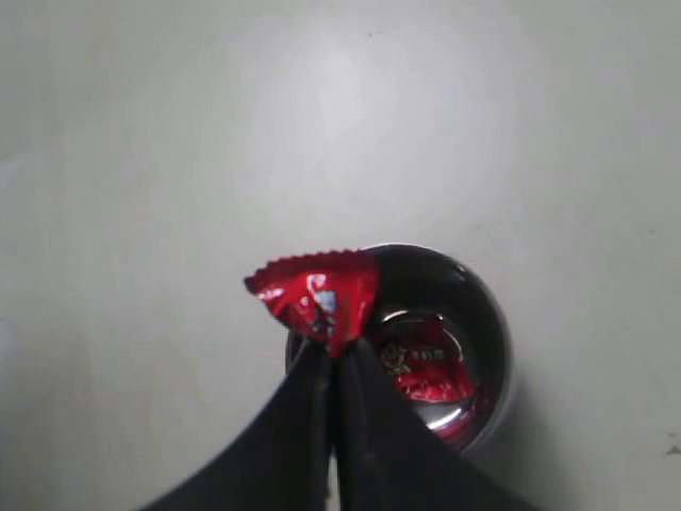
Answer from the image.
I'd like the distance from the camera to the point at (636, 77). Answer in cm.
24.5 cm
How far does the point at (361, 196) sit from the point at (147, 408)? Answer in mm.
145 mm
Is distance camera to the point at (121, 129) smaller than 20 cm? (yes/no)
No
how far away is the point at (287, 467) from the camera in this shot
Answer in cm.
6.8 cm
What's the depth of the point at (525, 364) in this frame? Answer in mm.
217 mm
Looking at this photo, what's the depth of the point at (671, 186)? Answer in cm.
22.5 cm
